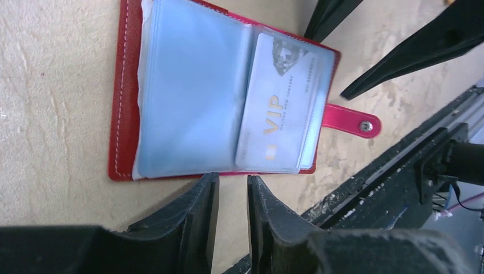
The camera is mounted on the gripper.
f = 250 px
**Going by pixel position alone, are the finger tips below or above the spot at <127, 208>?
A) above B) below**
A

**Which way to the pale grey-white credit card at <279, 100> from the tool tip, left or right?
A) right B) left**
A

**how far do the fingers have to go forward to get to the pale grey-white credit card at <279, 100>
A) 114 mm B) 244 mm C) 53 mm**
C

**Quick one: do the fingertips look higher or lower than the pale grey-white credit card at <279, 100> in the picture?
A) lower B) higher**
A

